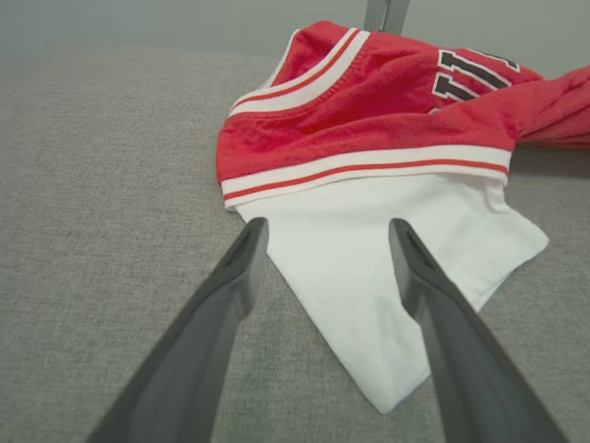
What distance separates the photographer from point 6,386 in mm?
115

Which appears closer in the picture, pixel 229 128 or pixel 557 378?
pixel 557 378

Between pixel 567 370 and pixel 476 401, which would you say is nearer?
pixel 476 401

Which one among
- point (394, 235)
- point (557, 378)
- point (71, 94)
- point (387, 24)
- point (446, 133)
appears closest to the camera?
point (394, 235)

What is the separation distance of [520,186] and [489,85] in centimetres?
7.0

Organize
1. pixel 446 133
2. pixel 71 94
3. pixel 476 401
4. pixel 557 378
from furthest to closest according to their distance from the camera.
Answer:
pixel 71 94, pixel 446 133, pixel 557 378, pixel 476 401

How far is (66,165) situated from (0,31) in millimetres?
670

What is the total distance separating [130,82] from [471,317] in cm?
30.4

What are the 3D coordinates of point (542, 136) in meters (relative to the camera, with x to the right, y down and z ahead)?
(0.156, -0.053, 0.170)

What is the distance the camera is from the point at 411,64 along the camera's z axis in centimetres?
16.9

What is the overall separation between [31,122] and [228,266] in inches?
9.26

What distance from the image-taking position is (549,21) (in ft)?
1.697

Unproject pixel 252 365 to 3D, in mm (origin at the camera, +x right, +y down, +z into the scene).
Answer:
(-16, 57, 122)

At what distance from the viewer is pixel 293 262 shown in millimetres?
146

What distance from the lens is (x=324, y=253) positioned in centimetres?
14.9

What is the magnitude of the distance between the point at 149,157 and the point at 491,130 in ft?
0.677

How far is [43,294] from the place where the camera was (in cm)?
13.7

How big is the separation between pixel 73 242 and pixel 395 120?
0.181 metres

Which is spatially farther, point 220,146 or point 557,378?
point 220,146

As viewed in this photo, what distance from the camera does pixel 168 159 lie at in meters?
0.193

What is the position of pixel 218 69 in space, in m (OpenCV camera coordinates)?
(-0.073, -0.147, 0.288)

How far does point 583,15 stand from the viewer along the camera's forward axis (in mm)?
503

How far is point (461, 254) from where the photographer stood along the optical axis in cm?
14.9
